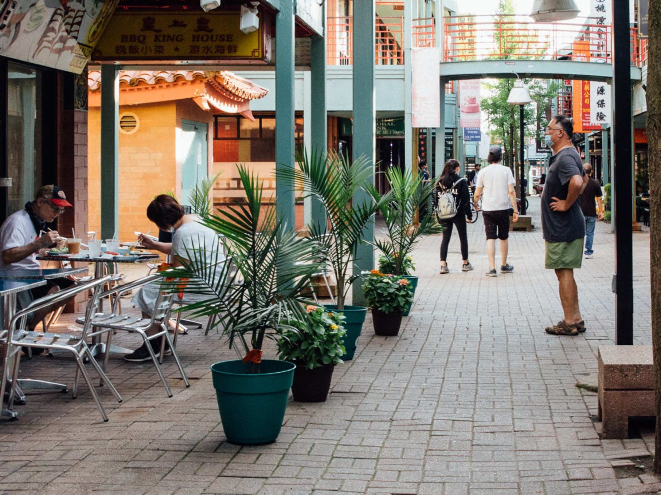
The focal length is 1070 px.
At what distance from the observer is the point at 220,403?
629cm

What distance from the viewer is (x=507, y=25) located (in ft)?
89.6

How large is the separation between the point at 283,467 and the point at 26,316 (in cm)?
269

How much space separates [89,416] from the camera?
7193 mm

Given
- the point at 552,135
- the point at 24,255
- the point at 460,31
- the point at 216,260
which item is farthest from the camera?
the point at 460,31

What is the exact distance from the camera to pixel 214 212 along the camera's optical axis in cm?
656

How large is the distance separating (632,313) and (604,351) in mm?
1426

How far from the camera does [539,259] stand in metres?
20.4

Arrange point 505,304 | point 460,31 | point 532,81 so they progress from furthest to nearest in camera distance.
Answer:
point 532,81, point 460,31, point 505,304

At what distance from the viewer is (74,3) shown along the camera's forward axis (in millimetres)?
10102

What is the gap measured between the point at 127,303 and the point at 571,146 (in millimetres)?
5657

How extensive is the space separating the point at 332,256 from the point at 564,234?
2.21m

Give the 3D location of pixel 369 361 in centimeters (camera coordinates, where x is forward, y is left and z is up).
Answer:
(922, -34, -98)

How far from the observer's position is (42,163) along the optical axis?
1172 cm

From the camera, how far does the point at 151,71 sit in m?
19.3

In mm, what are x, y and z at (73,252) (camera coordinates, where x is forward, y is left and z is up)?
(9977, 2344, -41)

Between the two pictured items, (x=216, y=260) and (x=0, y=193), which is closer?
(x=216, y=260)

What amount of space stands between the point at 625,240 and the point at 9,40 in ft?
18.2

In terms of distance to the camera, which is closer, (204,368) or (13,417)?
(13,417)

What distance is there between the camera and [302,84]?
84.1 ft

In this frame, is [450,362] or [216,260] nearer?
[216,260]

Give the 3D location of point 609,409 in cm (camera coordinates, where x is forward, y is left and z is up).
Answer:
(634, -167, -97)

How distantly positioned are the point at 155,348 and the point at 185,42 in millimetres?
3756
